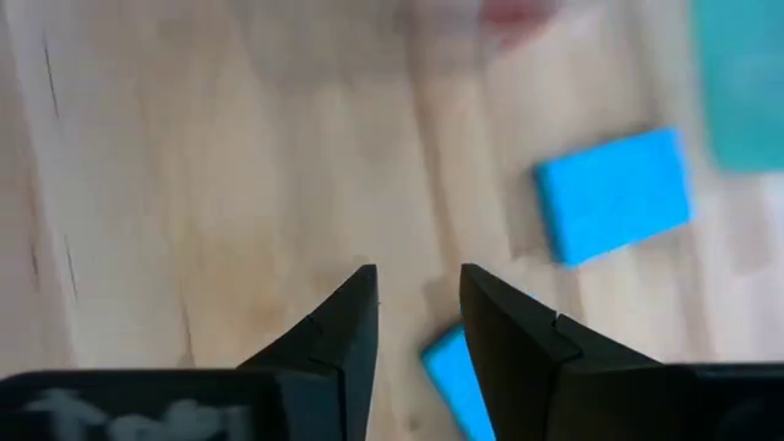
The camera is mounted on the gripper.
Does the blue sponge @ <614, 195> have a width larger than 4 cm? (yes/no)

Yes.

